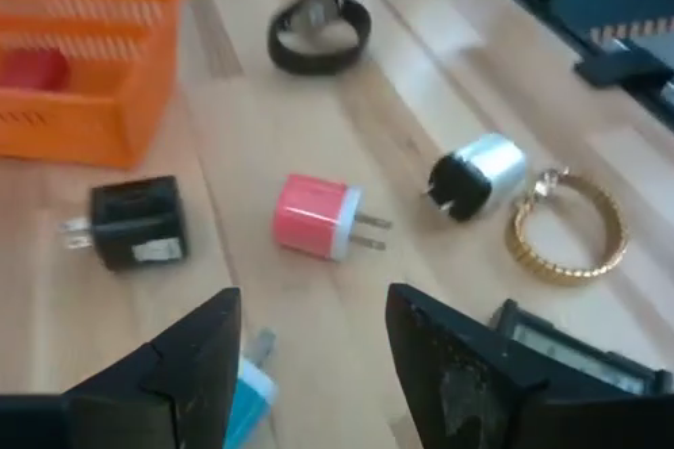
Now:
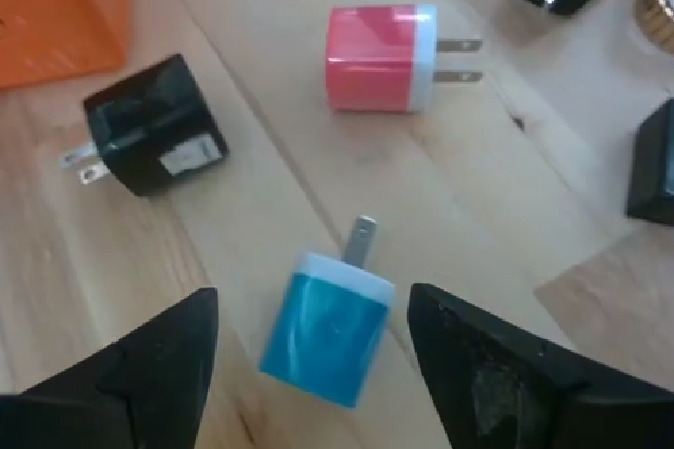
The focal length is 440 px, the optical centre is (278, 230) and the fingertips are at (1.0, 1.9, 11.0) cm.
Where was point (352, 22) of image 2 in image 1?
[301, 186]
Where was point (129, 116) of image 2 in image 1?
[121, 210]
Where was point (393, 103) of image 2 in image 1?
[319, 250]
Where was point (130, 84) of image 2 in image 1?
[130, 187]
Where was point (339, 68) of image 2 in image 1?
[285, 215]
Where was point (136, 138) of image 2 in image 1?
[120, 227]
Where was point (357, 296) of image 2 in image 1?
[250, 389]
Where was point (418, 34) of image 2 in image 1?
[343, 206]
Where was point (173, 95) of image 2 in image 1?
[159, 204]
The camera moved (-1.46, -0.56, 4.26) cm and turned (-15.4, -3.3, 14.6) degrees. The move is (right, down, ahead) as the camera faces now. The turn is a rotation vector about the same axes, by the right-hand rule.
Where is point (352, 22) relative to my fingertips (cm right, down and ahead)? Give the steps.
Match in image 1: (301, 186)
Lens distortion: small
Corrected for the turn = (301, 186) rotated by (15.4, 3.3, -14.6) degrees = (300, 53)
Disparity in x = 300 - 352 = -52 px
Pixels from centre = 300 - 278 = 22 px
Depth = (focal length × move right - pixels from centre × move ahead) / disparity = (440 × (-1.46) - 22 × 4.26) / (-52) = (-642.4 - 93.72) / (-52) = -736.12 / (-52) = 14.2 cm
Right of the camera = (x - centre x) × depth / focal length = (352 - 278) × 14.2 / 440 = 2.4 cm
Down from the camera = (y - centre y) × depth / focal length = (22 - 230) × 14.2 / 440 = -6.7 cm
Offset = (right, down, depth) - fingertips = (2.4, -6.7, 14.2) - (1.0, 1.9, 11.0) = (1.4, -8.6, 3.2) cm
Between the fingers? no
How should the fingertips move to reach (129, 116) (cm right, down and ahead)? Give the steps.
Match in image 1: (121, 210)
Lens distortion: small
Corrected for the turn = (121, 210) rotated by (15.4, 3.3, -14.6) degrees = (129, 129)
Disparity in y = 129 - 116 = 13 px
Pixels from centre = 129 - 230 = -101 px
Depth = (focal length × move down - pixels from centre × move ahead) / disparity = (440 × (-0.56) - (-101) × 4.26) / 13 = (-246.4 - (-430.26)) / 13 = 183.86 / 13 = 14.1 cm
Right of the camera = (x - centre x) × depth / focal length = (129 - 278) × 14.1 / 440 = -4.8 cm
Down from the camera = (y - centre y) × depth / focal length = (116 - 230) × 14.1 / 440 = -3.7 cm
Offset = (right, down, depth) - fingertips = (-4.8, -3.7, 14.1) - (1.0, 1.9, 11.0) = (-5.8, -5.6, 3.1) cm
Between the fingers? no
